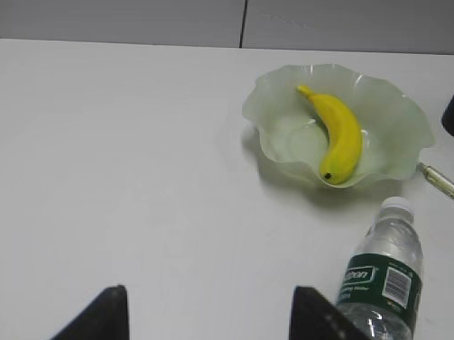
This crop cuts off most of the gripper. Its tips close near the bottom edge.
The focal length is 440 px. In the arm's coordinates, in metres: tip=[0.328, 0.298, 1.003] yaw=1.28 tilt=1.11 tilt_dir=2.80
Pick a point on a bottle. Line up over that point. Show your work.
Bottle: pixel (379, 284)
Spot straight below the gripper: below the picture
Gap right in the picture ≈ 0.156 m
Gap up in the picture ≈ 0.133 m
Picture right, in the arm's axes = (cos(yaw), sin(yaw)) = (cos(1.28), sin(1.28)) = (0.287, 0.958)
Picture up, in the arm's axes = (-sin(yaw), cos(yaw)) = (-0.958, 0.287)
Move = gap right × picture right + gap up × picture up = 0.156 × (0.287, 0.958) + 0.133 × (-0.958, 0.287) = (-0.083, 0.188) m
Goal = tip + move = (0.328, 0.298) + (-0.083, 0.188) = (0.245, 0.486) m
Length of the move = √((-0.083)² + 0.188²) = 0.206 m
Lined up before moving (within 0.02 m)? 0.206 ≥ 0.02, so no
